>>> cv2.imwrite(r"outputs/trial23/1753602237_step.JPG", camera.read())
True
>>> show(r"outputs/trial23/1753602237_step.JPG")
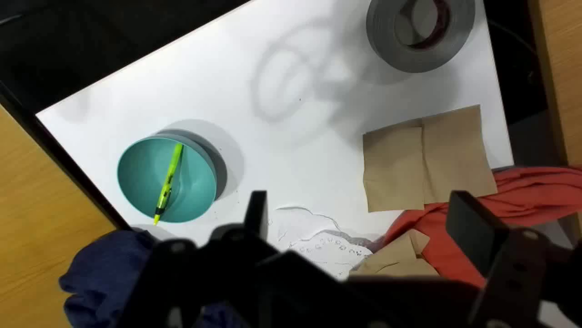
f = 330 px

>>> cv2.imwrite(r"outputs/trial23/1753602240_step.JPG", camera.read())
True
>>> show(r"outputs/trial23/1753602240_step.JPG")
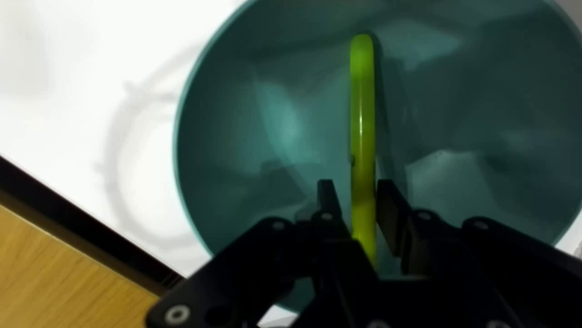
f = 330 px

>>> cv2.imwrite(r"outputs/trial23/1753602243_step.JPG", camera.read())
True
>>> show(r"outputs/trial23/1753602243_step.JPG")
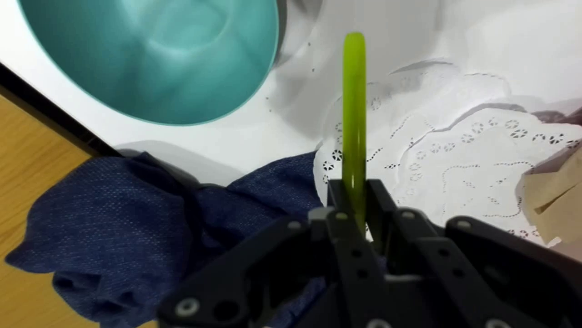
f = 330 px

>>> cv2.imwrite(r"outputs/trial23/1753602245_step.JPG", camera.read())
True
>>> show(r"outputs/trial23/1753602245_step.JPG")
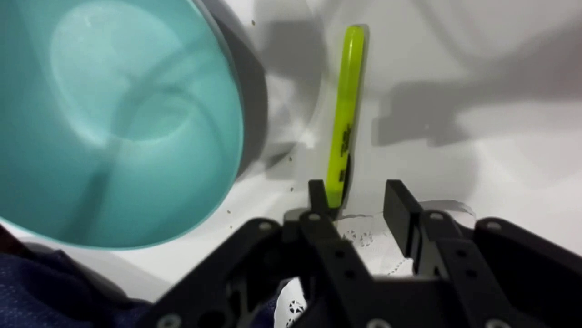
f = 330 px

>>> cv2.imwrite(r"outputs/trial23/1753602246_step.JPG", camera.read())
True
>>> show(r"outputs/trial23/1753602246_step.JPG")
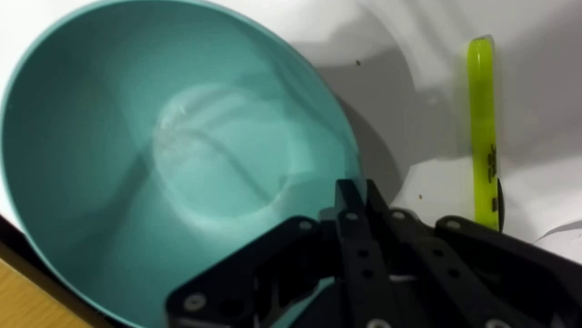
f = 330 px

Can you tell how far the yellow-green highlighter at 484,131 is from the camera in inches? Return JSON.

{"answer_in": 7.7}

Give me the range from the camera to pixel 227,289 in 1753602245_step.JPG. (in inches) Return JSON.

{"answer_in": 3.6}

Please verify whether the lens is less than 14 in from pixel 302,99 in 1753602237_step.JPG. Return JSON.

{"answer": false}

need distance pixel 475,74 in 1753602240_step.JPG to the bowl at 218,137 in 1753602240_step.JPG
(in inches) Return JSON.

{"answer_in": 5.1}

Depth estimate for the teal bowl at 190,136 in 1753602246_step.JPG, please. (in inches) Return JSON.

{"answer_in": 8.1}

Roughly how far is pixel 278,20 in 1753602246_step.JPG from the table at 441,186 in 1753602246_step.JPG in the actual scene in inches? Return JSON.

{"answer_in": 5.7}

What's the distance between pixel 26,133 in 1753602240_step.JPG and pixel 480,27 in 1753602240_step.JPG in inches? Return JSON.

{"answer_in": 10.0}

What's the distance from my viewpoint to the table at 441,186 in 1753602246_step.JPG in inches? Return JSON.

{"answer_in": 8.5}

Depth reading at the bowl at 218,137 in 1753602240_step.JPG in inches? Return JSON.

{"answer_in": 6.3}

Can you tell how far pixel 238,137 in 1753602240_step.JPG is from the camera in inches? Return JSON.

{"answer_in": 6.9}

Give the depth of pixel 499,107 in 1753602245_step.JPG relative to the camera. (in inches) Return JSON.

{"answer_in": 9.0}

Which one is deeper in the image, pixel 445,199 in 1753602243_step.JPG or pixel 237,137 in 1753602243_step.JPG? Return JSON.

{"answer": "pixel 445,199 in 1753602243_step.JPG"}

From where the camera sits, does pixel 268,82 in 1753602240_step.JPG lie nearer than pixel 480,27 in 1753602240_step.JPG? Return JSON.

{"answer": false}

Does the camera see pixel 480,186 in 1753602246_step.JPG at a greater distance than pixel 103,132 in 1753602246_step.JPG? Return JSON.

{"answer": true}

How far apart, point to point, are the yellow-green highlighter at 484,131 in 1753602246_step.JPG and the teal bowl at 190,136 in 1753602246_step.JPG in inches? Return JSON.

{"answer_in": 6.9}

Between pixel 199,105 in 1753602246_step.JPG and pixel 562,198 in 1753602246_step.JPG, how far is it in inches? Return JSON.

{"answer_in": 9.3}

